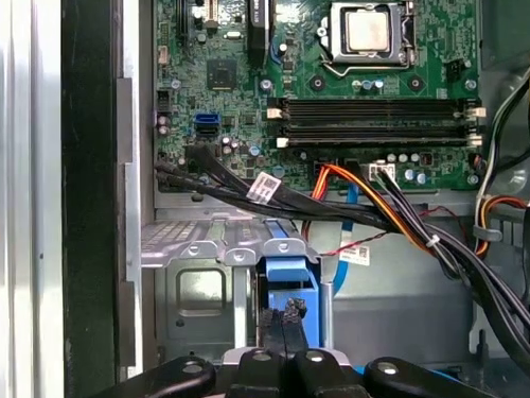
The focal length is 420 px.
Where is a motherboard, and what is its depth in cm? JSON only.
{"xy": [317, 42], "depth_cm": 31.4}
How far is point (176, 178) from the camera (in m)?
0.265
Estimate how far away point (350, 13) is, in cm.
31.0
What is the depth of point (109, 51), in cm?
15.1
